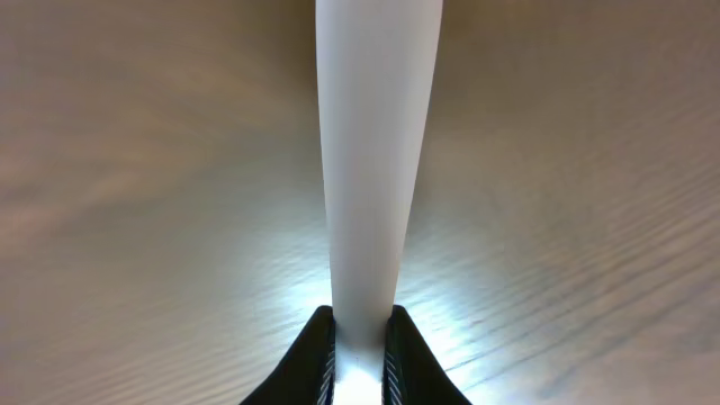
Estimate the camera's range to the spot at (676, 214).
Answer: About 163 millimetres.
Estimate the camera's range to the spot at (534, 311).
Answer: About 180 millimetres.
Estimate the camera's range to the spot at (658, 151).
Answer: About 157 millimetres.
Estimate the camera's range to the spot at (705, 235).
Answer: About 165 millimetres.
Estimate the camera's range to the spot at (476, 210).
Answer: About 169 millimetres.
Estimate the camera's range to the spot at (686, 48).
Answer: About 146 millimetres.
